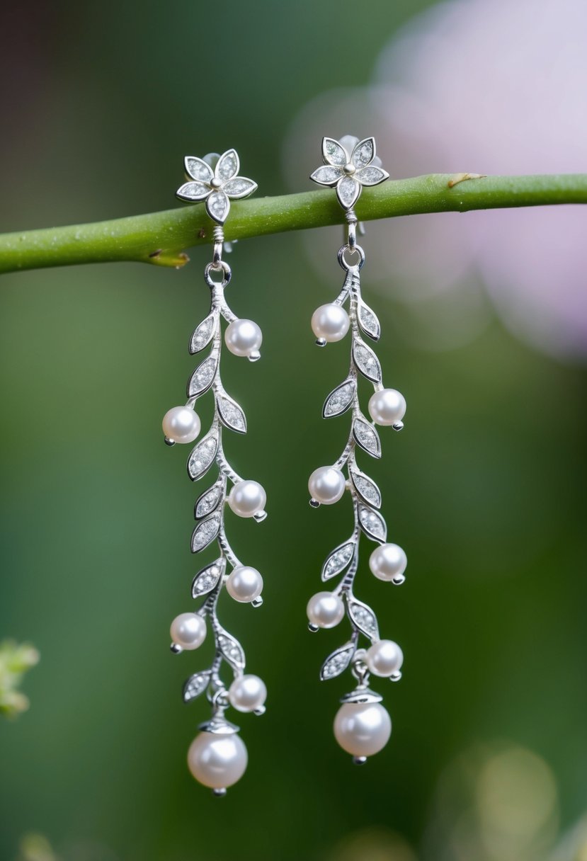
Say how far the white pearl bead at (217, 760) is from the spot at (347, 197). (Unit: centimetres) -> 6.0
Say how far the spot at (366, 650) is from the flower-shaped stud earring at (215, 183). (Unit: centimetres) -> 5.2
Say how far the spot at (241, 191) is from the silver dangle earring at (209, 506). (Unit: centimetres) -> 3.3
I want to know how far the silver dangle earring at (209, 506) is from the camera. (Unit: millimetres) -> 135
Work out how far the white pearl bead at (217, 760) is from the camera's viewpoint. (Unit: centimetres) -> 13.5
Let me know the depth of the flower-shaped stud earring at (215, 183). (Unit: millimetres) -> 128
